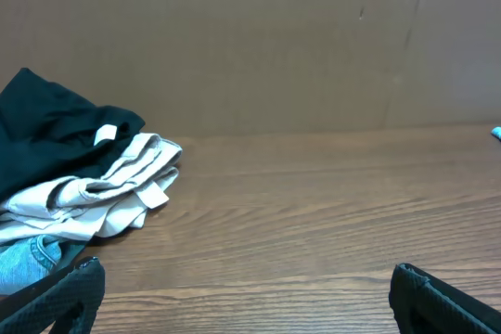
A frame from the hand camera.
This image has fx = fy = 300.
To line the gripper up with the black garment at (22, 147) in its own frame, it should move 258 mm to the left and 56 mm down.
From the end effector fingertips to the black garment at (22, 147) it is 359 mm.
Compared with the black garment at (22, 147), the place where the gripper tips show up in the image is lower.
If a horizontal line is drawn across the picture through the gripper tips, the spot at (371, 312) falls below it.
